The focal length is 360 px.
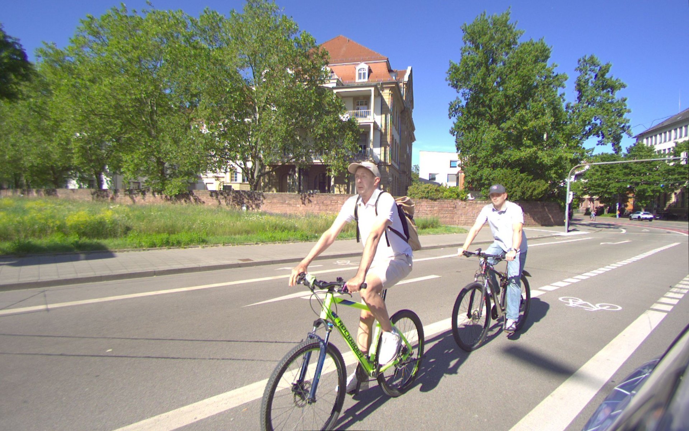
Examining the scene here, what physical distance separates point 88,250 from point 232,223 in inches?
214

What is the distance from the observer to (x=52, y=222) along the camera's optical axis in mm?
10526

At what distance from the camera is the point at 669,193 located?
2995 inches

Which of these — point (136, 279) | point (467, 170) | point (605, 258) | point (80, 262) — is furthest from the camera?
point (467, 170)

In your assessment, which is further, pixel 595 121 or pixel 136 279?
pixel 595 121

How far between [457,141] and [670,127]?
68.1 metres

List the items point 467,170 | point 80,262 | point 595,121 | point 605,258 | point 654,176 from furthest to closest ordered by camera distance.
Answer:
point 654,176 > point 467,170 > point 595,121 > point 605,258 > point 80,262

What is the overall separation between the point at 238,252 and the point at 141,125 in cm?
2882

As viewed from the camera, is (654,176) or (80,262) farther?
(654,176)

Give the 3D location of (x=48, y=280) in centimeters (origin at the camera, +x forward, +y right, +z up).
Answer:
(683, -557, -127)

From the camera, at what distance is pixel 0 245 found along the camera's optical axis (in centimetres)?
900

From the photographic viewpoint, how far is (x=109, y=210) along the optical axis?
1437 cm

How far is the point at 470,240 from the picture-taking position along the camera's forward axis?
4.41m

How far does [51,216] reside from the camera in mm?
11994

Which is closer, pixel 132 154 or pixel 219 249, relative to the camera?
pixel 219 249

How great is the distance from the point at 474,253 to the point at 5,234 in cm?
1229

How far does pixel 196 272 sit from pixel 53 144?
34.7 meters

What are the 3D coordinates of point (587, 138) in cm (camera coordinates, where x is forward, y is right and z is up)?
(3258, 2269, 639)

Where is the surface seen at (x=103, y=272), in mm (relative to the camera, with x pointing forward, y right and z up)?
(7485, -4965, -1239)

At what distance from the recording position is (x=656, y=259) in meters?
12.1

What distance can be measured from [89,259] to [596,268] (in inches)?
521

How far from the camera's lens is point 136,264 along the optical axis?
842 centimetres

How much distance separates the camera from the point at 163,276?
25.7 feet
